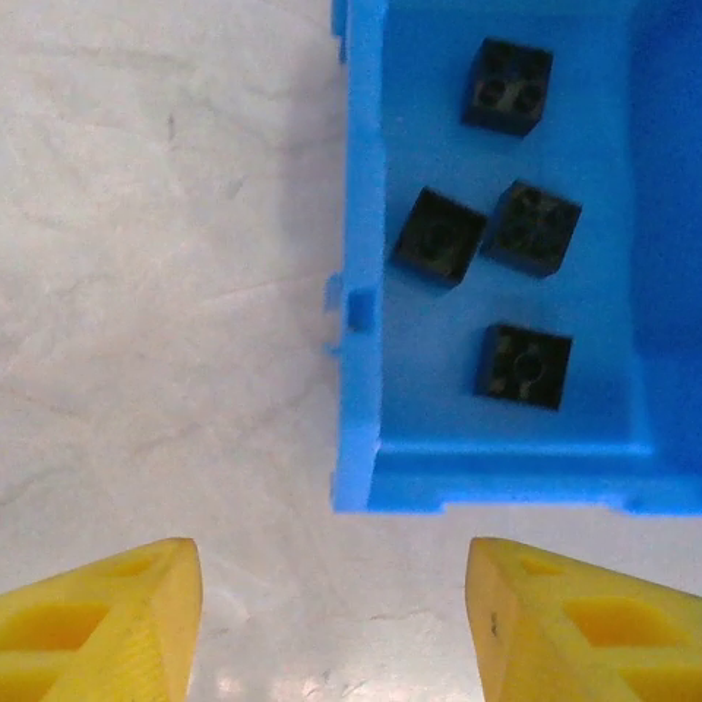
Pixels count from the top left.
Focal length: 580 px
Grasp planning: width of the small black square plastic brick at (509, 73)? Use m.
0.035 metres

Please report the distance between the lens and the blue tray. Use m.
0.247 metres

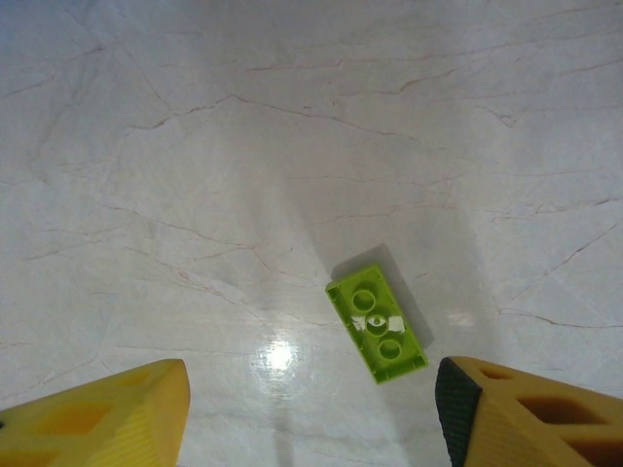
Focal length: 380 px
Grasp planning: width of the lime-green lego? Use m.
0.031 metres

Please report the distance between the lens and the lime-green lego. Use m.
0.212 metres

